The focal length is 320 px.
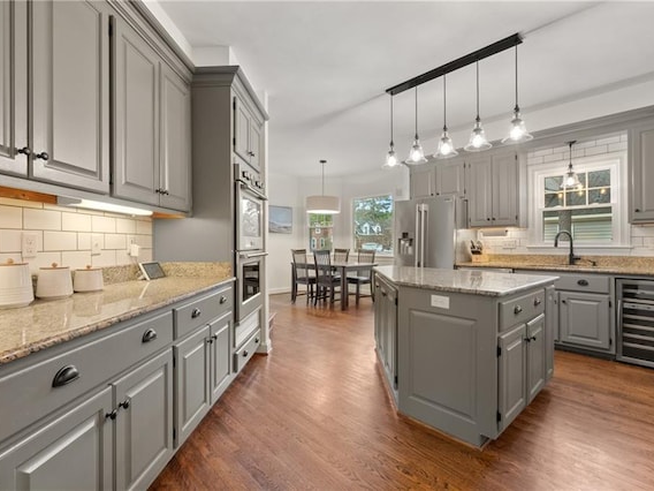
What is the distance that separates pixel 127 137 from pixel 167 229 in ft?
2.83

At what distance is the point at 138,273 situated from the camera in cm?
223

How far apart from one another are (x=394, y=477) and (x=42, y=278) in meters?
1.92

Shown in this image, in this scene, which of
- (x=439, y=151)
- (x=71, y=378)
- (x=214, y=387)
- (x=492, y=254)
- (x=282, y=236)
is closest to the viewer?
(x=71, y=378)

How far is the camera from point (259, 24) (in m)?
2.32

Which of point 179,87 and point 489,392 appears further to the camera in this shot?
point 179,87

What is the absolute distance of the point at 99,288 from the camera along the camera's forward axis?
173 centimetres

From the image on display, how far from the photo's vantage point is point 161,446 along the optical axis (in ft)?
4.79

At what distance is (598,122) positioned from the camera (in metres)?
3.34

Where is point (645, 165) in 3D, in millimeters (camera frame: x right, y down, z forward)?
(3060, -771, 3103)

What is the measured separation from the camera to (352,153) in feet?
18.7

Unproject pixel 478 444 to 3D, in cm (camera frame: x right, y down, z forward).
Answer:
(84, 110, 177)

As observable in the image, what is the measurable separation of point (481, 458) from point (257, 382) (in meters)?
1.66

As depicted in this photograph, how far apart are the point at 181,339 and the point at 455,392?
5.10ft

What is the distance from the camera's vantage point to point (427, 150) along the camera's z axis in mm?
4787

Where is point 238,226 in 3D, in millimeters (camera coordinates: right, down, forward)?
(-682, -147, 2449)

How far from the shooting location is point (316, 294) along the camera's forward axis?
6.38 metres

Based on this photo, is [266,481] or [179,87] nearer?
[266,481]

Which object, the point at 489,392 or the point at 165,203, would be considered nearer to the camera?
the point at 489,392

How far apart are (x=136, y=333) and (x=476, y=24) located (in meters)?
2.88

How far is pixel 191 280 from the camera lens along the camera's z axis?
85.4 inches

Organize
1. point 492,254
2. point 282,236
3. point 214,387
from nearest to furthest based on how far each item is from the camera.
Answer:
1. point 214,387
2. point 492,254
3. point 282,236

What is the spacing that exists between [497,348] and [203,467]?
5.45ft
